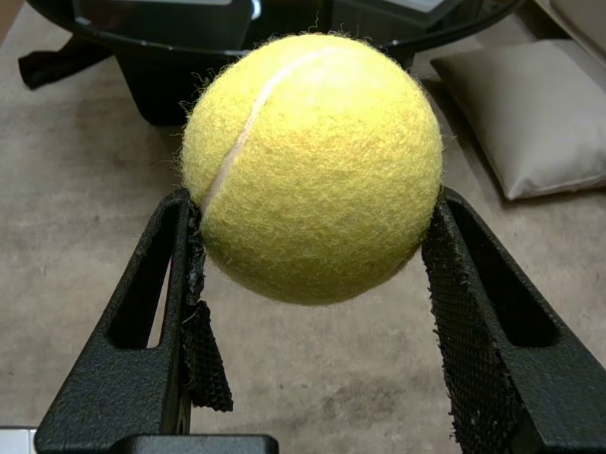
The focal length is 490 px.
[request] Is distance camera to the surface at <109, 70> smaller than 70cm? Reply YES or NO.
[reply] NO
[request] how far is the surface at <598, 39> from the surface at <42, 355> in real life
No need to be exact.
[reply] 132cm
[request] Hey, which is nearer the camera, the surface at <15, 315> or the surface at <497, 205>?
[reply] The surface at <15, 315>
